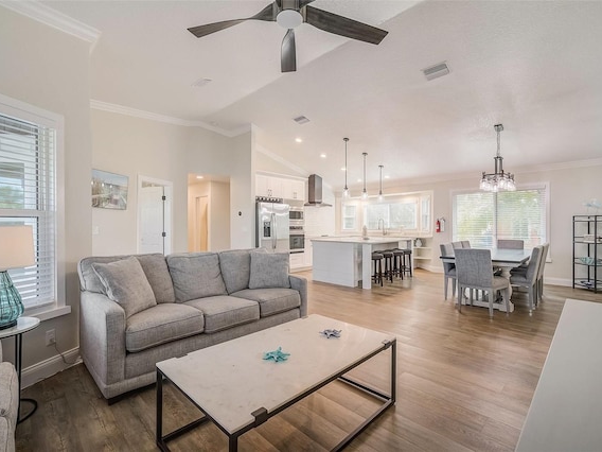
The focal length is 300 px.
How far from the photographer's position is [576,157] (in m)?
5.55

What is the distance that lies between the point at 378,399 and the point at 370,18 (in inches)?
131

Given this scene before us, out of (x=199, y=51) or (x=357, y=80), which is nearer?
(x=199, y=51)

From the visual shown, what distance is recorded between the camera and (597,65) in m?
3.27

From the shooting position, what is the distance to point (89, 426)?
72.5 inches

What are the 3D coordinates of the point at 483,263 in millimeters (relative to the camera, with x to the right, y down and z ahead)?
(2435, 499, 3992)

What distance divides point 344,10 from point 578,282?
634 cm

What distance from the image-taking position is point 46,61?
8.23 ft

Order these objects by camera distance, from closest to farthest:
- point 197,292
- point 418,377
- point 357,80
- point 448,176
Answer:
point 418,377 < point 197,292 < point 357,80 < point 448,176

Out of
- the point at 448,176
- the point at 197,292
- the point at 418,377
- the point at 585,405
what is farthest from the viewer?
the point at 448,176

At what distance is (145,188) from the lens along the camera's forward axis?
5226 mm

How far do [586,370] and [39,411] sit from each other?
2.94 meters

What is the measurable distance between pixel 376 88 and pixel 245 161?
283cm

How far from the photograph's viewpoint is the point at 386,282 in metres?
6.17

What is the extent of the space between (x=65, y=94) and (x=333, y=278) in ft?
16.3

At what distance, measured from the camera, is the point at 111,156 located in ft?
14.8

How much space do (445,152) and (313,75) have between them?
3.33m

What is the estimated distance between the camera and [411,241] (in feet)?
23.7

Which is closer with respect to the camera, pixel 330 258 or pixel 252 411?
pixel 252 411

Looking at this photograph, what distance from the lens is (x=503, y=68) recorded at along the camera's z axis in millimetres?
3485

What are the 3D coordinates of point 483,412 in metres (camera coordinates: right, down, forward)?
(1.21, 1.23, 1.98)

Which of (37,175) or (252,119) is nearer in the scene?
(37,175)

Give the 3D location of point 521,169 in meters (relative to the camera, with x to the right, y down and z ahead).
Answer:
(4.61, -1.19, 6.26)
